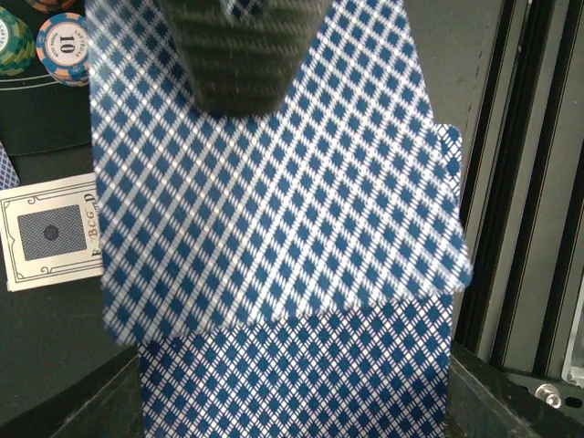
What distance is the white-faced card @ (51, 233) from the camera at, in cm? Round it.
Approximately 22 centimeters.
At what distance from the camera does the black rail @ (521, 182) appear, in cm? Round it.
It's roughly 24 centimeters from the lens.
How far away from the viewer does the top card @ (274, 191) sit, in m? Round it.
The depth is 0.06 meters.
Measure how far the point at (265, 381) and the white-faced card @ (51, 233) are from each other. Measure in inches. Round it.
About 8 inches.
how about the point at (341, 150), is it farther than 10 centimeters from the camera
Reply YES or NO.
NO.
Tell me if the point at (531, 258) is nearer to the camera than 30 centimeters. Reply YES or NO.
YES.
